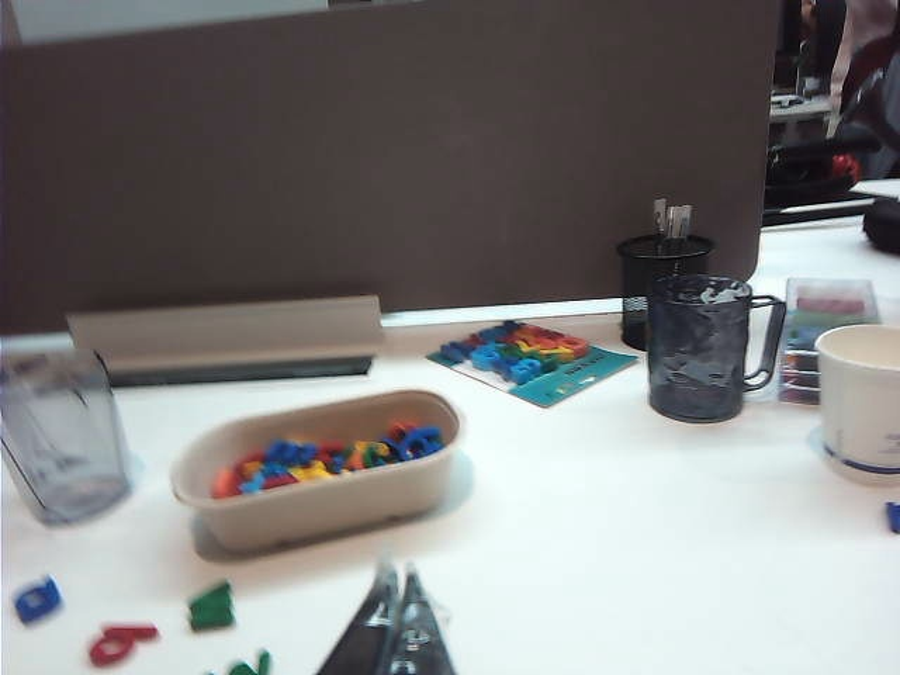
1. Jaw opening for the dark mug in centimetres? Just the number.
10.5
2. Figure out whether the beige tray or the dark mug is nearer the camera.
beige tray
